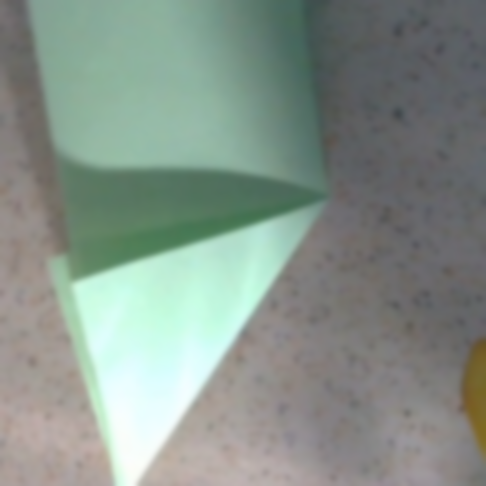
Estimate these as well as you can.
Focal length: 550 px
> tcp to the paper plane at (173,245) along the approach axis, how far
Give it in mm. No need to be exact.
Estimated 90 millimetres.
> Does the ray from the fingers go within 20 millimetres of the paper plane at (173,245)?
Nope.
